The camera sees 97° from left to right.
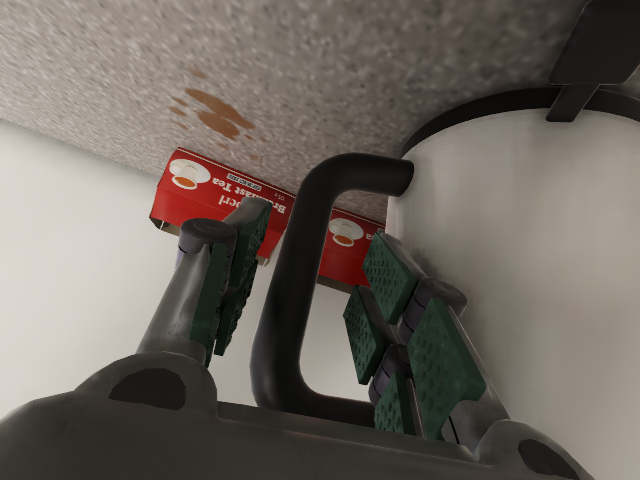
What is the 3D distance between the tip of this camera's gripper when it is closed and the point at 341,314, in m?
0.315

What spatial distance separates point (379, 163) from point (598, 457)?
150mm

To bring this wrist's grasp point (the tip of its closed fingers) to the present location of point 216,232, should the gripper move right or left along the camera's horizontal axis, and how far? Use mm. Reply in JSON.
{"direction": "left", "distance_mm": 25}

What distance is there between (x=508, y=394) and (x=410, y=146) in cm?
14.3

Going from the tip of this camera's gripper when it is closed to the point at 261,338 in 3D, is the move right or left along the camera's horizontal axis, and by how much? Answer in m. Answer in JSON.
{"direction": "left", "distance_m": 0.022}

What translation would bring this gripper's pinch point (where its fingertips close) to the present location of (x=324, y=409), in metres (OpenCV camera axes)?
(0.006, 0.058, 0.001)

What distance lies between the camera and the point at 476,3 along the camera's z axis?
4.67 inches

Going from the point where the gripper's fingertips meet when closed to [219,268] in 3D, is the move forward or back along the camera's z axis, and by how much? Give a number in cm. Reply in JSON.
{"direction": "back", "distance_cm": 6.1}

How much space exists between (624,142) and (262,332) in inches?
7.06

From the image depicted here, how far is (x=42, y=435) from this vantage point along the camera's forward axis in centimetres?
2.6

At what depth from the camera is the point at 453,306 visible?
87 millimetres

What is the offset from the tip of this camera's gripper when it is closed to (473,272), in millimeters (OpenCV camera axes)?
(72, -4, -2)

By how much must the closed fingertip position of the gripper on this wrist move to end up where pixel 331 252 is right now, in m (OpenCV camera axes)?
(0.017, -0.004, 0.183)

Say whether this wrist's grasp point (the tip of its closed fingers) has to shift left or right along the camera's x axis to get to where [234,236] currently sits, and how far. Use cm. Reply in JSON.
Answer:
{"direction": "left", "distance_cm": 2.1}

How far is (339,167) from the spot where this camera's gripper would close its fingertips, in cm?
6.8

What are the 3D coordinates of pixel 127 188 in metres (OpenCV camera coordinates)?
(-0.265, -0.071, 0.394)

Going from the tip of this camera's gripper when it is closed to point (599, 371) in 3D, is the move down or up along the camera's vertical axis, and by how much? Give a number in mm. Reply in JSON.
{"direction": "down", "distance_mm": 30}

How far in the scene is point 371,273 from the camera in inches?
5.12

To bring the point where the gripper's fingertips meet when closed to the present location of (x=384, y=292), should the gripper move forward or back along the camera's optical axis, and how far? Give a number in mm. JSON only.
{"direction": "back", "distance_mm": 18}

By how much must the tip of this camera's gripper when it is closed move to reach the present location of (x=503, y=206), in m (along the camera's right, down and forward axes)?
(0.086, -0.033, 0.000)
